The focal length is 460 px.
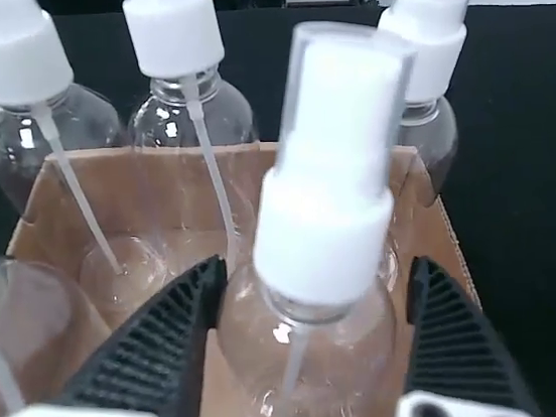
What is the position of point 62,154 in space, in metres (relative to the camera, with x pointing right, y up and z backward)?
(-0.063, 0.016, -0.136)

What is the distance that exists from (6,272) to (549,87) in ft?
1.02

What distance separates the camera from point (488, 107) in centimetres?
28.0

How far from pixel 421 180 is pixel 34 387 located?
12.9 centimetres

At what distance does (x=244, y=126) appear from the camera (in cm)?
14.8

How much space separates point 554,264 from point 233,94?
169 mm

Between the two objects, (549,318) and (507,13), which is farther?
(507,13)

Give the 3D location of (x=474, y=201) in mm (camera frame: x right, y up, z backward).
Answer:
(102, 3, -236)

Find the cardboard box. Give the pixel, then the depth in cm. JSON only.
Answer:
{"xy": [445, 243], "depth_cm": 16.9}

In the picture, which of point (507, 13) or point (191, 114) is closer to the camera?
point (191, 114)

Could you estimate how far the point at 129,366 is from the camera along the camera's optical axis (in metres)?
0.09

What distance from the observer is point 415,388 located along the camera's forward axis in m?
0.09

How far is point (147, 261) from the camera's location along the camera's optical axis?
0.21 m

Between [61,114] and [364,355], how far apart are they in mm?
104

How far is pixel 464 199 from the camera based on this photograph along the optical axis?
0.24 meters

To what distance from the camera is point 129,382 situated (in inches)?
3.49

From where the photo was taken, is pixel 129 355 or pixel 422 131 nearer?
pixel 129 355

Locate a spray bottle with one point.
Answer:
(304,349)

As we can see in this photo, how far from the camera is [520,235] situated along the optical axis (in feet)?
0.73
